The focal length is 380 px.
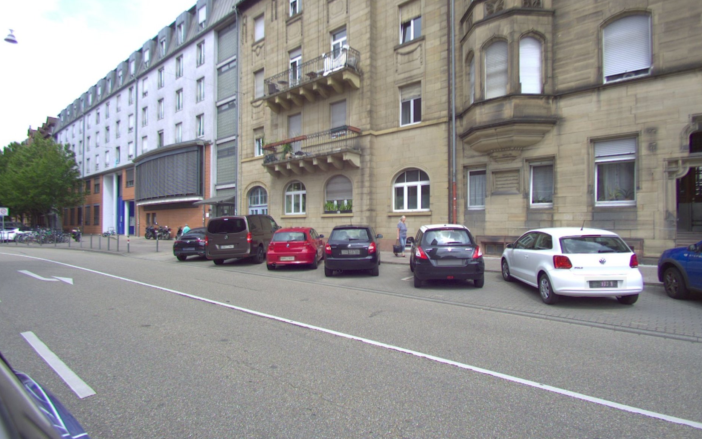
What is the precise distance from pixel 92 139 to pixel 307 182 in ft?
135

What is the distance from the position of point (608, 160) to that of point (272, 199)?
1626 cm

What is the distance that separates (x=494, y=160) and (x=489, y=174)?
361 cm

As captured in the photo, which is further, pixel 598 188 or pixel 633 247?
pixel 598 188

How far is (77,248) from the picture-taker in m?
26.2

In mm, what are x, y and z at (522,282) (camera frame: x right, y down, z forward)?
(4484, 1580, 9864)

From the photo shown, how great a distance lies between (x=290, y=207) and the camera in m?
21.9

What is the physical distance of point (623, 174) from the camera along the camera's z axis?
475 inches

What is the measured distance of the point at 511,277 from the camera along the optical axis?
9.82 meters

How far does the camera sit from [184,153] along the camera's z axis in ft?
93.9

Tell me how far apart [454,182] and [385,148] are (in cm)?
383

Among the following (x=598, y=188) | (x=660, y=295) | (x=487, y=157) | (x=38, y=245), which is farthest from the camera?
(x=38, y=245)

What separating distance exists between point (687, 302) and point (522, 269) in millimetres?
2927

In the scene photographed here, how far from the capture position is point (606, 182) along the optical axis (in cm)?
1243

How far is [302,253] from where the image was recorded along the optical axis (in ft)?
40.2

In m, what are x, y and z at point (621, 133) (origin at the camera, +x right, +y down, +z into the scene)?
(8.21, -2.52, 11.45)

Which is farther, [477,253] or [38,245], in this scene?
[38,245]

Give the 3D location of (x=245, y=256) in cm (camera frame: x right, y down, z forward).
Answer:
(-388, 131, 1373)

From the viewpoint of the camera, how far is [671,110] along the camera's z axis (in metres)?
10.7

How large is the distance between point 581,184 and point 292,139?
1451 cm

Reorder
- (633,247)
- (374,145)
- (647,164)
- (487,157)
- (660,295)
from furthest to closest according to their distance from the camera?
(374,145)
(487,157)
(647,164)
(660,295)
(633,247)

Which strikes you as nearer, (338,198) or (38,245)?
(338,198)

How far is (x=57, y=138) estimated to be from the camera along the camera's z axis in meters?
60.0
